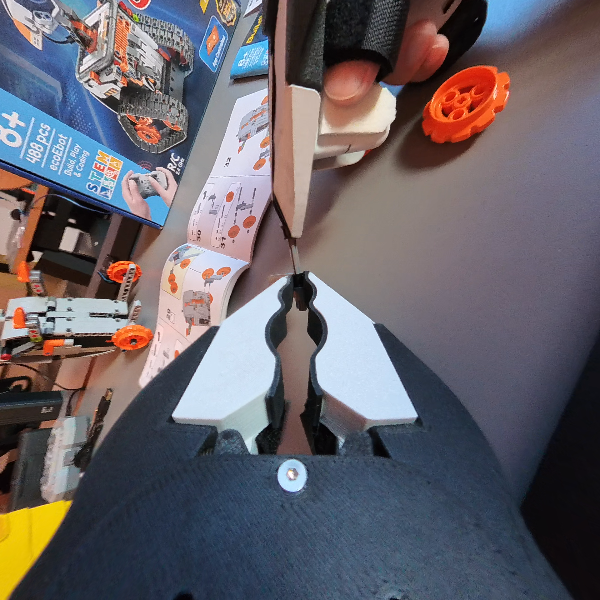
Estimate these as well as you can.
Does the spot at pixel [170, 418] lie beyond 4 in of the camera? no
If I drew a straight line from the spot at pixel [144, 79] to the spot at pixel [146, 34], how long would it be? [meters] 0.042 m
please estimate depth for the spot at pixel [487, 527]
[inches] 1.8 in
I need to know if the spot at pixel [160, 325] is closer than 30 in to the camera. yes
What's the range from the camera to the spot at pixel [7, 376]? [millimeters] 4688 mm
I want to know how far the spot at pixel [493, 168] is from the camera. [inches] 5.2 in
